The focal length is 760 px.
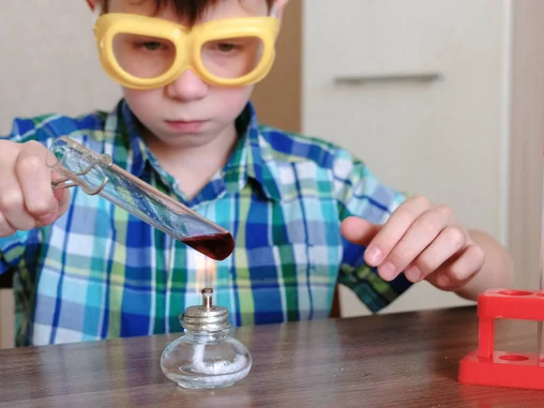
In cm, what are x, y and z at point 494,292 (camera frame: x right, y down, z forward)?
(19, 8, 65)

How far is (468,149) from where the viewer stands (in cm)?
197

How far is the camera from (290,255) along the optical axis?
1.08 metres

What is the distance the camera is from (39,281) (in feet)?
3.31

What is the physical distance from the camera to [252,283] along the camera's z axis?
105 cm

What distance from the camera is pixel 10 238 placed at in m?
0.99

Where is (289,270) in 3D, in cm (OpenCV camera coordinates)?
(3, 9, 107)

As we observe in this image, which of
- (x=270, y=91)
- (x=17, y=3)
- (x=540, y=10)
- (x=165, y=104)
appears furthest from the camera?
(x=270, y=91)

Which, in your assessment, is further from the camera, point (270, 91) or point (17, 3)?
point (270, 91)

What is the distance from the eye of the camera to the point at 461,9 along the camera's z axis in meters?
1.95

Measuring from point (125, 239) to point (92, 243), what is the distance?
46 mm

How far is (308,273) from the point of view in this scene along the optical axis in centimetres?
109

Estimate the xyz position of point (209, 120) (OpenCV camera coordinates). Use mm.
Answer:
(-81, -108, 972)

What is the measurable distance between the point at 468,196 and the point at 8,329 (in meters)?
1.39

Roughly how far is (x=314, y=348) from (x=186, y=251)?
35cm

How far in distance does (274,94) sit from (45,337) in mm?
1939

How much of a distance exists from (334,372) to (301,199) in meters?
0.49

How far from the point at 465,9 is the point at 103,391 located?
5.36ft

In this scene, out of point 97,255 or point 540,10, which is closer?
point 97,255

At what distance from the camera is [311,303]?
1.08 m

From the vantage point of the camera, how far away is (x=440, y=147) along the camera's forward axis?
79.4 inches

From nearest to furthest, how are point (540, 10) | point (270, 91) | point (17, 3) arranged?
point (540, 10)
point (17, 3)
point (270, 91)
